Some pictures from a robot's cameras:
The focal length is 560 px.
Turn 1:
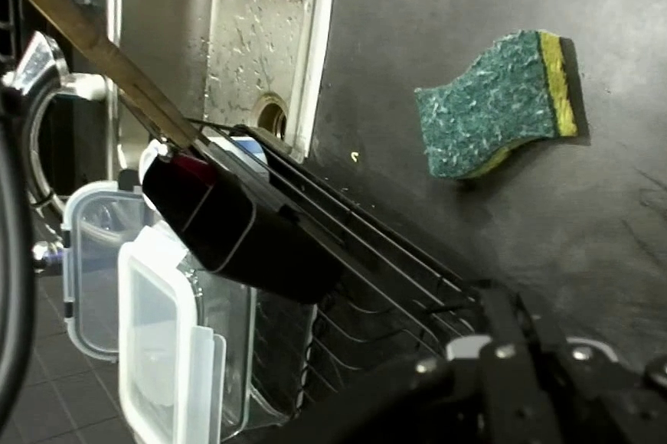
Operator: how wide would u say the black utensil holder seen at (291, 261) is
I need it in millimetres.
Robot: 54
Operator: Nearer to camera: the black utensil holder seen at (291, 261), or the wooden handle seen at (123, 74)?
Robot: wooden handle
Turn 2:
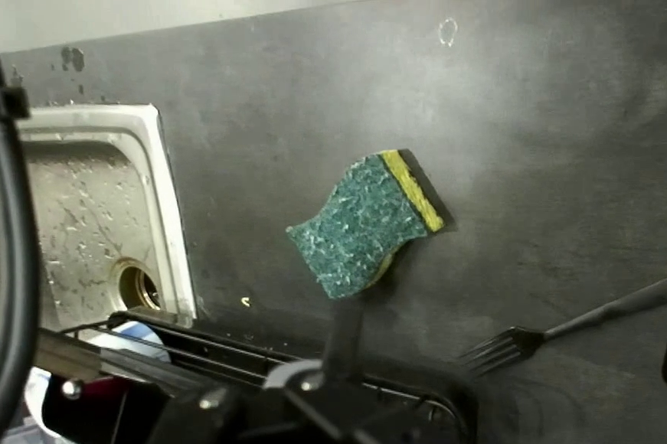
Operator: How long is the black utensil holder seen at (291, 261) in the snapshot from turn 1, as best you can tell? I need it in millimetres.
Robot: 177
